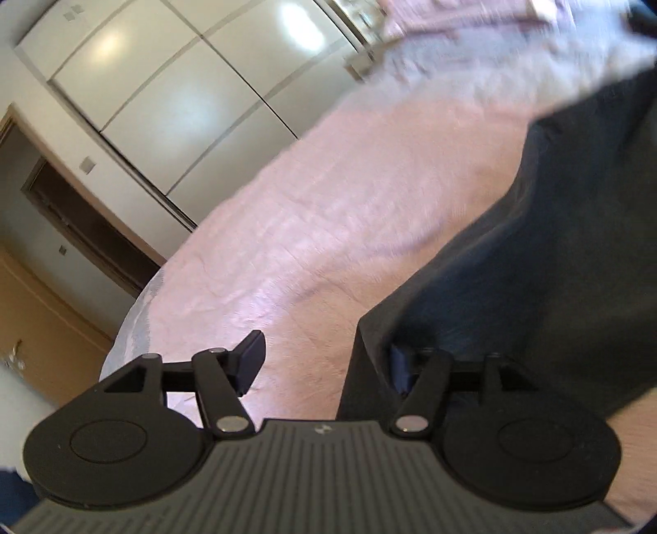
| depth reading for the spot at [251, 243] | 65 cm. |
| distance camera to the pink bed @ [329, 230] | 49 cm. |
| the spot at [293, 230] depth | 57 cm. |
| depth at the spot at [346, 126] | 82 cm. |
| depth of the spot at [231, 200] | 101 cm. |
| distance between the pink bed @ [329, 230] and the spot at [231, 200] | 64 cm. |
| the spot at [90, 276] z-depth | 202 cm. |
